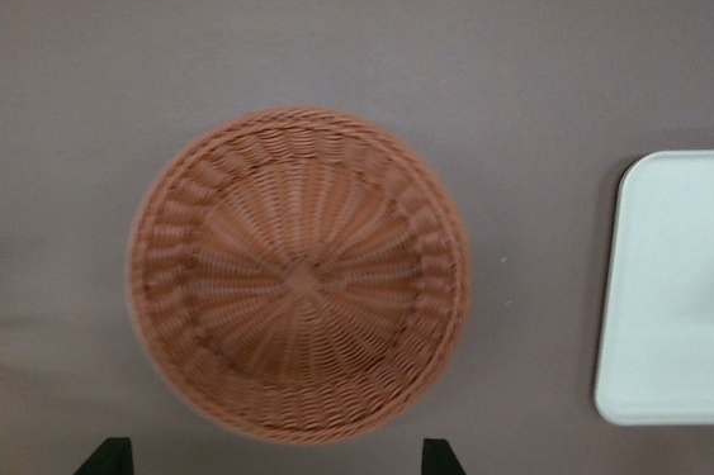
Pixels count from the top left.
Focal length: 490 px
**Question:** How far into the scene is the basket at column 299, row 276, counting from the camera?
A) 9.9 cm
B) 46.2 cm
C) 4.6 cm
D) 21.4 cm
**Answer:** B

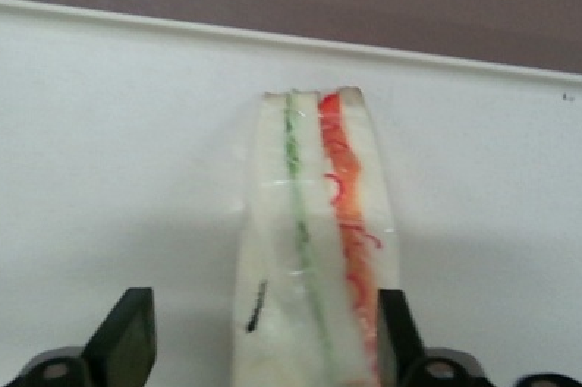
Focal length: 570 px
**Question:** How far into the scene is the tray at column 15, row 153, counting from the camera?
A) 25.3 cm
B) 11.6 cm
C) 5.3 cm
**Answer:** A

